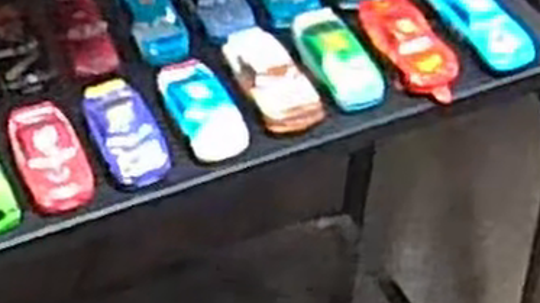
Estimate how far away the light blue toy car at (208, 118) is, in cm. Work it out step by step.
Endpoints: (174, 63), (232, 160)
Real size ≈ 6.7 cm
Size in pixels = sqrt((232 - 174)^2 + (160 - 63)^2) = 113 px
Focal length ≈ 1080 px
Depth = focal length * real size / size in pixels = 1080 * 6.7 / 113 = 64.0 cm
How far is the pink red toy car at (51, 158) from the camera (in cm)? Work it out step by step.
Endpoints: (28, 104), (73, 213)
Real size ≈ 6.8 cm
Size in pixels = sqrt((73 - 28)^2 + (213 - 104)^2) = 118 px
Depth = focal length * real size / size in pixels = 1080 * 6.8 / 118 = 62.2 cm
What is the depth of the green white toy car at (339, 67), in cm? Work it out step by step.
Endpoints: (304, 13), (372, 109)
Real size ≈ 7.2 cm
Size in pixels = sqrt((372 - 304)^2 + (109 - 13)^2) = 118 px
Depth = focal length * real size / size in pixels = 1080 * 7.2 / 118 = 65.9 cm
